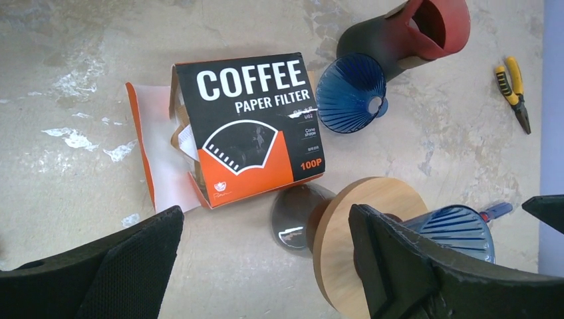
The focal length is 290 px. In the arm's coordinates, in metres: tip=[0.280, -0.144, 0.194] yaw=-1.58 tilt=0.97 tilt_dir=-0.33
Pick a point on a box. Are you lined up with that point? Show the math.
Box: at (245, 139)
Spot straight below the gripper: (219, 194)
Error right in the picture ≈ 0.024 m
Error up in the picture ≈ 0.052 m
Picture right, in the arm's axes = (cos(yaw), sin(yaw)) = (cos(-1.58), sin(-1.58)) = (-0.009, -1.000)
Picture up, in the arm's axes = (-sin(yaw), cos(yaw)) = (1.000, -0.009)
Move = error right · picture right + error up · picture up = 0.024 · (-0.009, -1.000) + 0.052 · (1.000, -0.009) = (0.052, -0.024) m
New position = tip + move = (0.280, -0.144) + (0.052, -0.024) = (0.332, -0.168) m
Length of the move = √(0.052² + (-0.024)²) = 0.057 m
Lined up (within 0.02 m)? 0.057 ≥ 0.02, so no
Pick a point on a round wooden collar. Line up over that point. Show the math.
Round wooden collar: at (380, 192)
Spot straight below the gripper: (219, 194)
Error right in the picture ≈ 0.111 m
Error up in the picture ≈ 0.004 m
Picture right, in the arm's axes = (cos(yaw), sin(yaw)) = (cos(-1.58), sin(-1.58)) = (-0.009, -1.000)
Picture up, in the arm's axes = (-sin(yaw), cos(yaw)) = (1.000, -0.009)
Move = error right · picture right + error up · picture up = 0.111 · (-0.009, -1.000) + 0.004 · (1.000, -0.009) = (0.003, -0.111) m
New position = tip + move = (0.280, -0.144) + (0.003, -0.111) = (0.283, -0.255) m
Length of the move = √(0.003² + (-0.111)²) = 0.111 m
Lined up before moving (within 0.02 m)? 0.111 ≥ 0.02, so no
